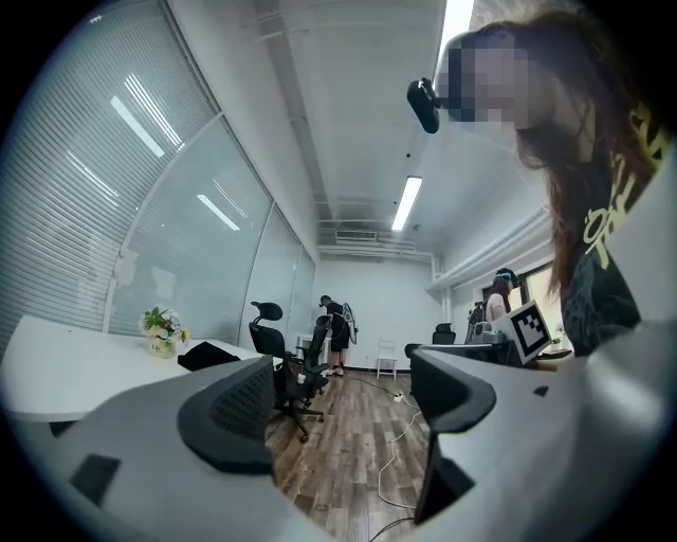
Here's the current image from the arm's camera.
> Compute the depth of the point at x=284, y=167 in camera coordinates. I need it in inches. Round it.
The distance from the camera to the point at x=284, y=167 is 74 inches.
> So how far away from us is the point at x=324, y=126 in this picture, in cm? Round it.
The point at x=324, y=126 is at a depth of 175 centimeters.
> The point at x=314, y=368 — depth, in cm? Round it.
The point at x=314, y=368 lies at roughly 126 centimeters from the camera.
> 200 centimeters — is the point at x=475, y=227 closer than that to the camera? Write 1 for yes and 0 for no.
0
